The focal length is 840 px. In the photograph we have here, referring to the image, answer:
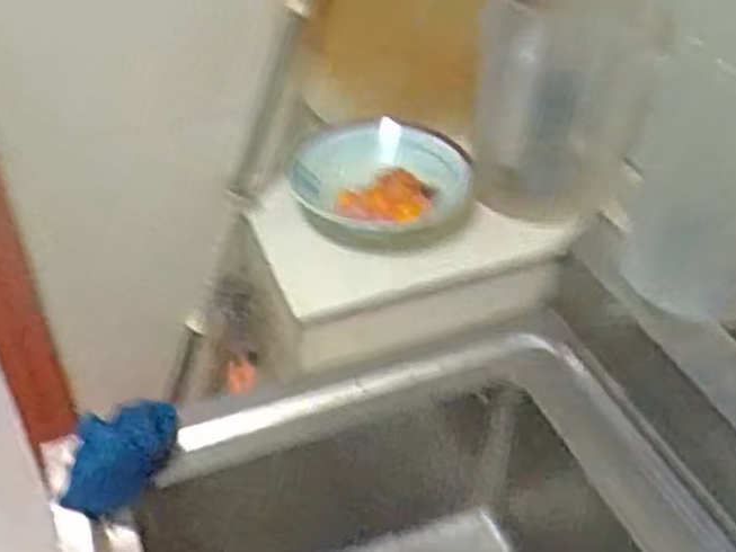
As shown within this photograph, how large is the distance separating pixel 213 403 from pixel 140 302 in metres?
0.44

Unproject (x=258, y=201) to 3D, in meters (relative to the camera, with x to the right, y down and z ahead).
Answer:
(-0.127, -0.087, 0.967)

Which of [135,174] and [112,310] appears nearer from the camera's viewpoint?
[135,174]

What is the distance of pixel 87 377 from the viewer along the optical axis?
1326 millimetres

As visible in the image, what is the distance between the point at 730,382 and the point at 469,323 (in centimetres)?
26.4

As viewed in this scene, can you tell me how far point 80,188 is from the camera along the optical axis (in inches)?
45.57

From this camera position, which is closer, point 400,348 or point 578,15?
point 578,15

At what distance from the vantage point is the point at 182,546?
87.9 centimetres

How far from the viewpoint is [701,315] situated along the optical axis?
80.6 cm

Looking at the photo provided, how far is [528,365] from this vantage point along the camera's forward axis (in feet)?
2.89

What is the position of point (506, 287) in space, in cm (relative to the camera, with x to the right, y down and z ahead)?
(15.0, 1.3, 91.5)

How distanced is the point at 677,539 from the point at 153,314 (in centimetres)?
78.1

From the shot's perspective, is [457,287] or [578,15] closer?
[578,15]

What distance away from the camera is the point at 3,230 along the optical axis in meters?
0.94

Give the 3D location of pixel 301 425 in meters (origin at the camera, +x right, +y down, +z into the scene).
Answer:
(-0.067, 0.151, 0.846)

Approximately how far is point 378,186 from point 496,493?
0.38 m

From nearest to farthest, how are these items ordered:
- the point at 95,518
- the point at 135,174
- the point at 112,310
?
the point at 95,518
the point at 135,174
the point at 112,310

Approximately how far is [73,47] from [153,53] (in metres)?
0.11

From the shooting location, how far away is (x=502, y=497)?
3.231 feet

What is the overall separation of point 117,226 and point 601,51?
0.70 meters

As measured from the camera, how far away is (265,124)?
984mm

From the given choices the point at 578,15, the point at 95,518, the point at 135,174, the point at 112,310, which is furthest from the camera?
the point at 112,310

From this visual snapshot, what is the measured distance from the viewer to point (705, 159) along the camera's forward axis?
0.78 metres
